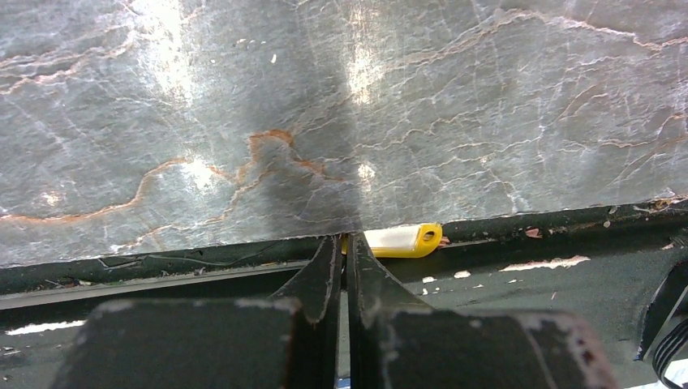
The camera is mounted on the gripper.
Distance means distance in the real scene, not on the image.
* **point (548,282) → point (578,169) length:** 5.8 cm
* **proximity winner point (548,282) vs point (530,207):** Point (530,207)
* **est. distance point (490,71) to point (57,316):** 17.8 cm
